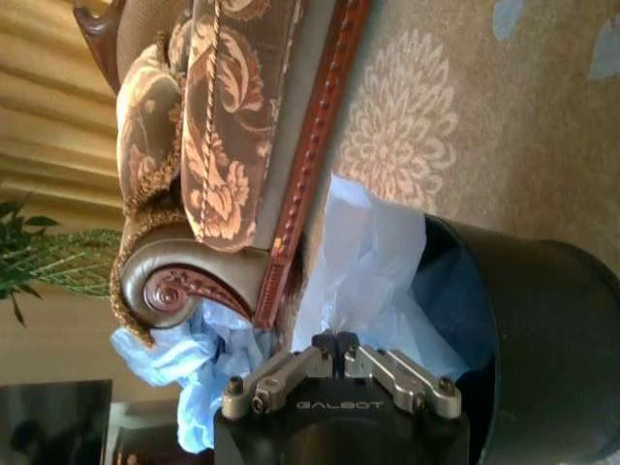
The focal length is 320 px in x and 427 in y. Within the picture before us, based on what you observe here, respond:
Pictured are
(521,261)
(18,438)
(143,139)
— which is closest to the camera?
(521,261)

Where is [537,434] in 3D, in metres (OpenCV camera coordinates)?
(0.212, 0.139, 0.295)

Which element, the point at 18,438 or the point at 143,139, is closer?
the point at 143,139

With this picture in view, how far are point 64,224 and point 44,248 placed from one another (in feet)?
2.304

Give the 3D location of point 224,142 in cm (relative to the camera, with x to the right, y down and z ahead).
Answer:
(-21.8, -17.6, 76.9)

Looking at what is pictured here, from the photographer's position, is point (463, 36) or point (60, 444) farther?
point (60, 444)

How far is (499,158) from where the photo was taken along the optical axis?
536 mm

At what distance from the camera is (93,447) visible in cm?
185.1

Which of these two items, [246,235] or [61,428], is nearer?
[246,235]

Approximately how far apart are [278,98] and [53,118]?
2.199 metres

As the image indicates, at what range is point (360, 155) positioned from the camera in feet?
2.974

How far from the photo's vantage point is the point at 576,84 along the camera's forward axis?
44.1 centimetres

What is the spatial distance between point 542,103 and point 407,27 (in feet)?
1.265

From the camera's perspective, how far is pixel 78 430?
6.057ft

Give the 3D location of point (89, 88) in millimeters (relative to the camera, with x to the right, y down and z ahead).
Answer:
(-1527, -767, 2128)

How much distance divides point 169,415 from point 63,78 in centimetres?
184.2

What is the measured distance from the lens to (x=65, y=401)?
6.121 feet

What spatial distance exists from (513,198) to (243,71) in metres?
0.570

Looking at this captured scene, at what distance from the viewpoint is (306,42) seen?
782 mm

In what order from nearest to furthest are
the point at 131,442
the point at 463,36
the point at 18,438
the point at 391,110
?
1. the point at 463,36
2. the point at 391,110
3. the point at 18,438
4. the point at 131,442

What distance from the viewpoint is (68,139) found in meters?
2.207

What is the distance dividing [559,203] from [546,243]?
74 mm

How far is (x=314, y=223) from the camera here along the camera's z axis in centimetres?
113.8
